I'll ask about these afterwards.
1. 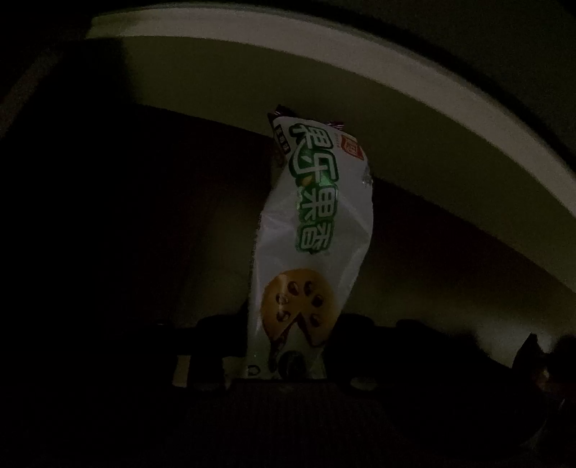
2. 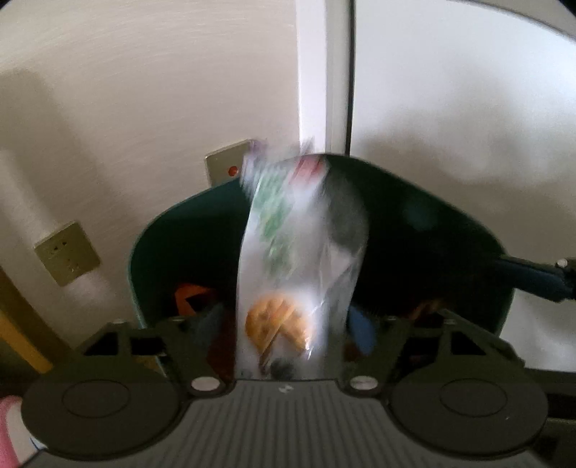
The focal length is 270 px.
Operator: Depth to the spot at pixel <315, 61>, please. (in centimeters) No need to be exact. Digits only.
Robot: 37
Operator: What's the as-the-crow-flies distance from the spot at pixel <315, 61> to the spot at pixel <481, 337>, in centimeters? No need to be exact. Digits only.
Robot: 44
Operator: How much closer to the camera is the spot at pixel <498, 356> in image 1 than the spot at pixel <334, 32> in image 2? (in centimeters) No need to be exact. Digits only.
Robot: 13
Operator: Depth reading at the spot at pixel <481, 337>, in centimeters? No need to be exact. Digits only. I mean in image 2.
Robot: 7
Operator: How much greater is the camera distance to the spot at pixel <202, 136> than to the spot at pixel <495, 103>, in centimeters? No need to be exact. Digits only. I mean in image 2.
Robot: 12
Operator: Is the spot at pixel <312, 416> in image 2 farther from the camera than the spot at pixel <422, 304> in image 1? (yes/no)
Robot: no
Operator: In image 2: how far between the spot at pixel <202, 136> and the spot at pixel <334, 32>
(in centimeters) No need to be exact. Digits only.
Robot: 27
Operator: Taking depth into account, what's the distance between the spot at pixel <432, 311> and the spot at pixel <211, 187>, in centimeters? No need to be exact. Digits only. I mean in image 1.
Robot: 22
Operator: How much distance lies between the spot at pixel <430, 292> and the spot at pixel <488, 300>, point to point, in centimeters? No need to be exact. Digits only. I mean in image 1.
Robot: 8
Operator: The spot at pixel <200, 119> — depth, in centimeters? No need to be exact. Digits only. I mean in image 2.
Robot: 34
